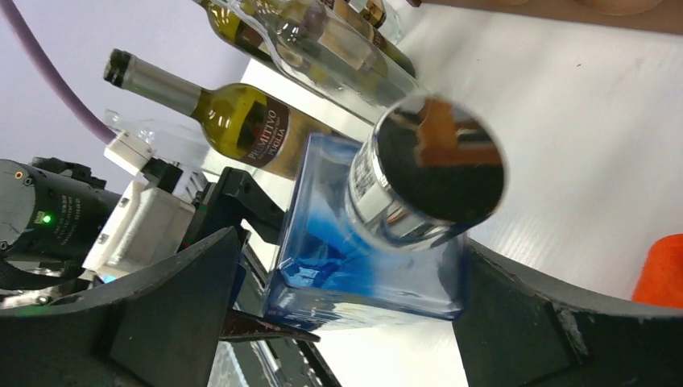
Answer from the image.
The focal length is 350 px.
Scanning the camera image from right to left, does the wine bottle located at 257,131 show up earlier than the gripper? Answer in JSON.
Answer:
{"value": "no"}
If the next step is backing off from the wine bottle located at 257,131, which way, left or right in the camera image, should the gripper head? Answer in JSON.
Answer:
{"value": "right"}
